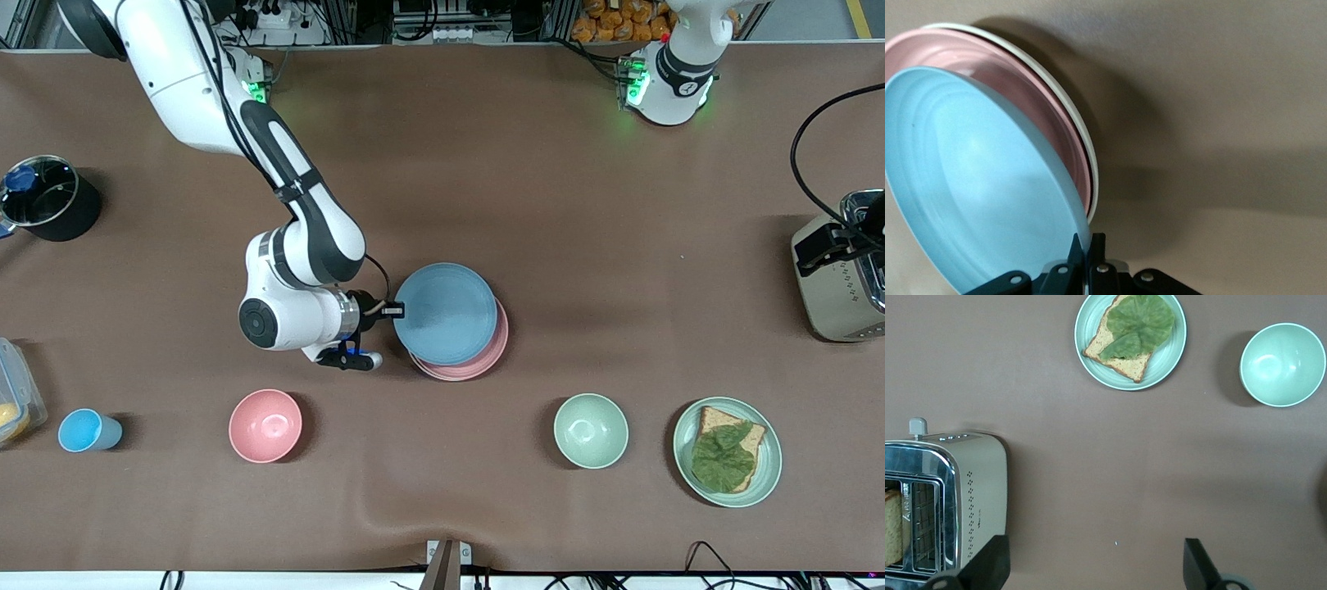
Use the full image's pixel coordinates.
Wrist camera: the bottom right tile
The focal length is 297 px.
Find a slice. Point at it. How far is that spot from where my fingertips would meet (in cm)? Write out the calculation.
Where the fingertips would meet: pixel (1096, 554), depth ≈ 16.4 cm
Slice: pixel (885, 529), depth ≈ 42.8 cm
Ahead = object depth − fingertip depth = 42.8 − 16.4 = 26.4 cm
Right of the fingertips ≈ -32.5 cm
Down from the fingertips ≈ 6.5 cm
Straight-line distance = √(ahead² + right² + down²) = √(26.4² + (-32.5)² + 6.5²) = 42.4 cm
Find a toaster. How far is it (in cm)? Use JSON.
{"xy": [945, 500], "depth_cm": 42.6}
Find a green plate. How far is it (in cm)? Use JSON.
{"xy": [1086, 339], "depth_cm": 54.3}
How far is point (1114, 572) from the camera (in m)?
0.603
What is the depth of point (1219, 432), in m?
0.553
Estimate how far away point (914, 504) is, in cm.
44.3
